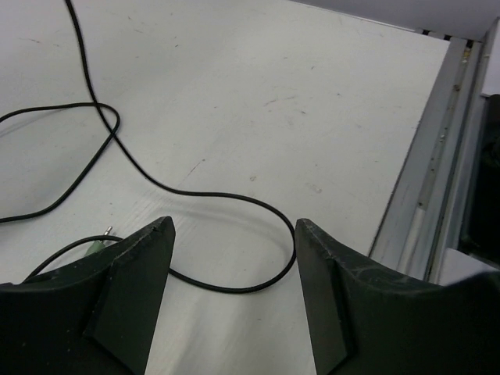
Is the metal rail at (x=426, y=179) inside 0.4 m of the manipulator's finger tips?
yep
